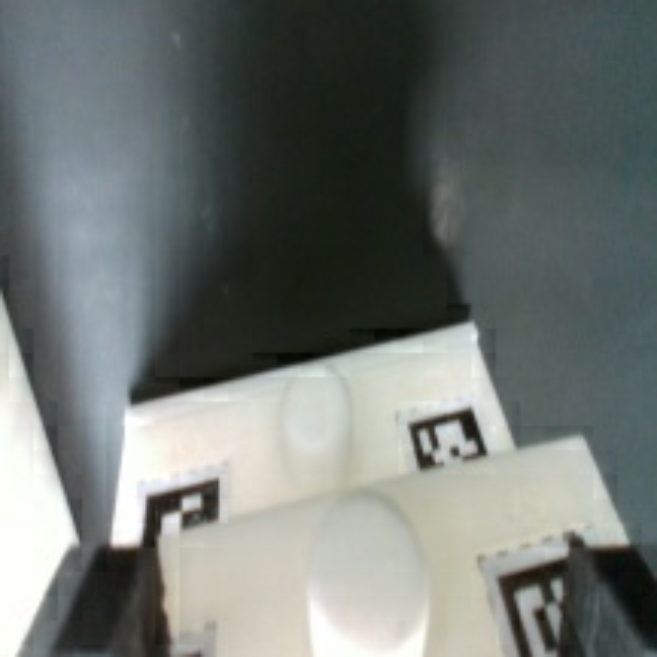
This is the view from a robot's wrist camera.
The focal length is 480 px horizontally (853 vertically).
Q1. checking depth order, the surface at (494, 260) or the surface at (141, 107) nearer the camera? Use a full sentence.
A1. In the comparison between the surface at (494, 260) and the surface at (141, 107), the closer to the camera is the surface at (141, 107).

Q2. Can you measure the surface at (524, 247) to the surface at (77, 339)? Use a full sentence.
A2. A string stretched from the surface at (524, 247) to the surface at (77, 339) would measure 137 millimeters.

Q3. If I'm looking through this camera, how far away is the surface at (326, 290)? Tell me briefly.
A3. The surface at (326, 290) sits 148 millimeters from the camera.

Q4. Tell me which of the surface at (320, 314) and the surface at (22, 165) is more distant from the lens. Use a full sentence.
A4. Of the pair the surface at (320, 314) and the surface at (22, 165), the one farther out is the surface at (320, 314).

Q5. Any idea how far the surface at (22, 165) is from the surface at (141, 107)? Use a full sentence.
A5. The 3D distance between the surface at (22, 165) and the surface at (141, 107) comes to 30 millimeters.

